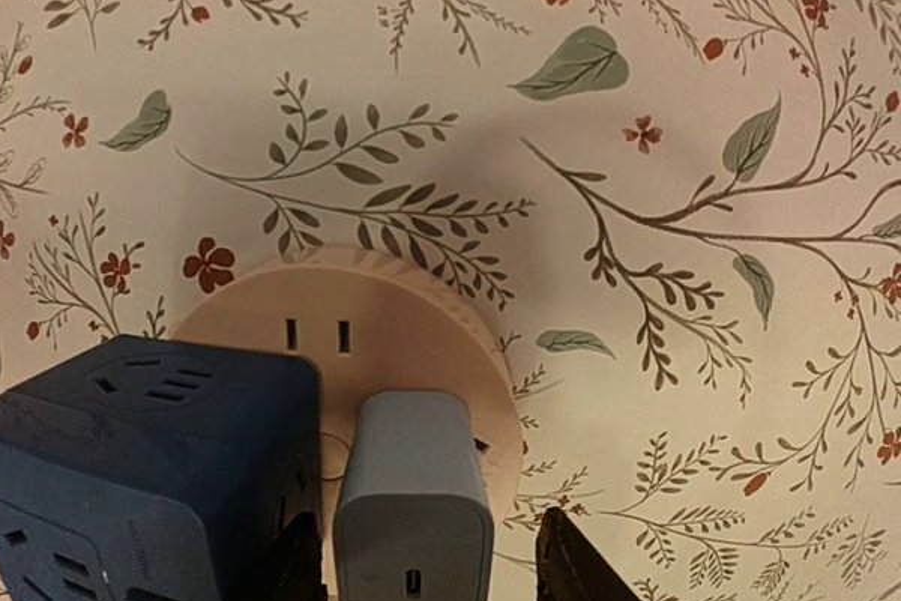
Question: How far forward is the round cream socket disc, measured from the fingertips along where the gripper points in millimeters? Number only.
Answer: 38

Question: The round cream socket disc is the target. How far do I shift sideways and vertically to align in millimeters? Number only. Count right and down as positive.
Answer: [-10, -27]

